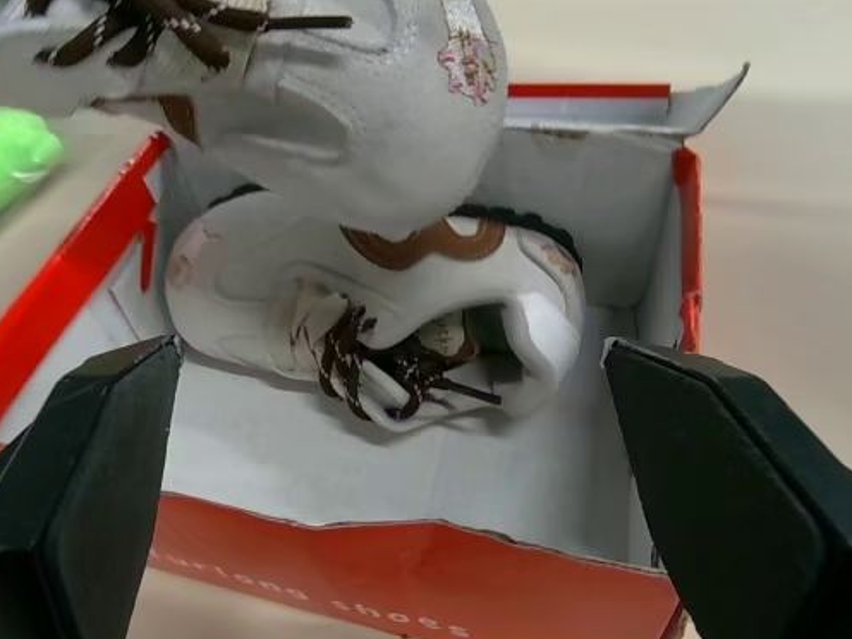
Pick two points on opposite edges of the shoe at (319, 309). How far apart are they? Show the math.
Actual span ≈ 15.3 cm
Edge pixels: (165, 297), (579, 331)
Span in the image = √((579 − 165)² + (331 − 297)²) = 415 px
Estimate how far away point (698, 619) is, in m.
0.077
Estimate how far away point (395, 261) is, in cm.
22.5
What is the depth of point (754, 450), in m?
0.068
